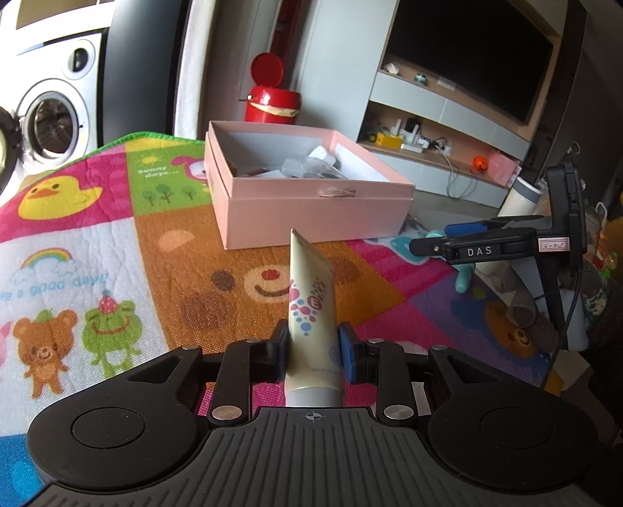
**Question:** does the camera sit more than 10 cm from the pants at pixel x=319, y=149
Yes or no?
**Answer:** Not in the image

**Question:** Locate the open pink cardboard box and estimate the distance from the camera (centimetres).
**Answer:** x=312, y=211, 26 cm

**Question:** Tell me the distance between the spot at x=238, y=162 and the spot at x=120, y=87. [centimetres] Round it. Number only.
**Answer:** 99

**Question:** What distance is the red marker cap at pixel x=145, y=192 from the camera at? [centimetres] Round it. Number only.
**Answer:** Not visible

